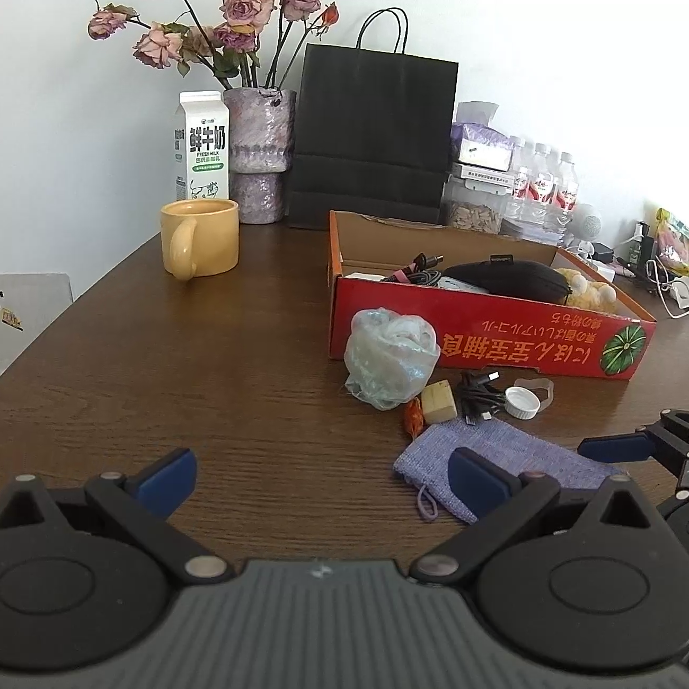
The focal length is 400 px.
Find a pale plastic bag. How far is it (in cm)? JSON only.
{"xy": [391, 355], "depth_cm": 24.3}
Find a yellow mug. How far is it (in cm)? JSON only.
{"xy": [200, 230], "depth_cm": 40.9}
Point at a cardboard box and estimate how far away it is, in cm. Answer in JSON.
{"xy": [479, 331], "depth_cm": 29.5}
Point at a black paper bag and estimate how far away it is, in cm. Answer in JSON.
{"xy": [373, 115], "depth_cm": 55.5}
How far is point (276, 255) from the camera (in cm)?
51.9
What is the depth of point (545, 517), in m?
0.076
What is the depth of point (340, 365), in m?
0.313
